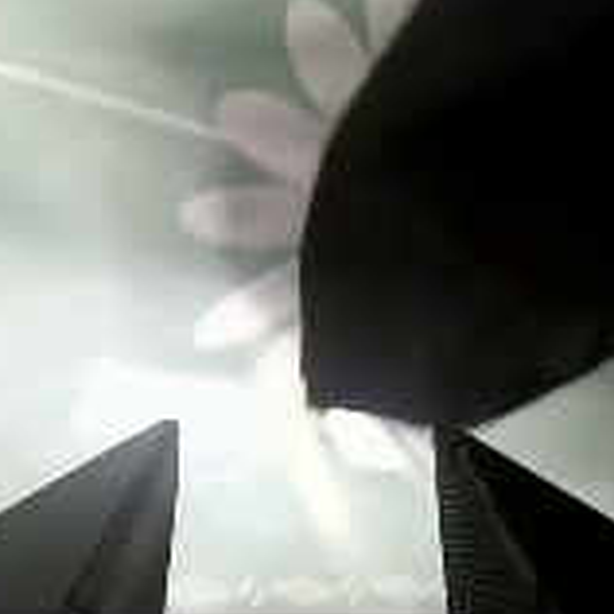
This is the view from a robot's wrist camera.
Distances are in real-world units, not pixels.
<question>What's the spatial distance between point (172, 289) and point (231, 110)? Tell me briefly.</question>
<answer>~0.039 m</answer>
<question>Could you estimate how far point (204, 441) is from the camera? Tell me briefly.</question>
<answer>0.218 m, roughly.</answer>
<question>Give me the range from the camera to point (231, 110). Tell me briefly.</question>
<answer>0.183 m.</answer>
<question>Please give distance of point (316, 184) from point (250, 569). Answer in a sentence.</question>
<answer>It comes to 0.109 m.</answer>
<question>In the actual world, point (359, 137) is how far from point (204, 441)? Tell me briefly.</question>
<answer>Just about 0.079 m.</answer>
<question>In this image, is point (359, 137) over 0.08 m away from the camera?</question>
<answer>Yes.</answer>
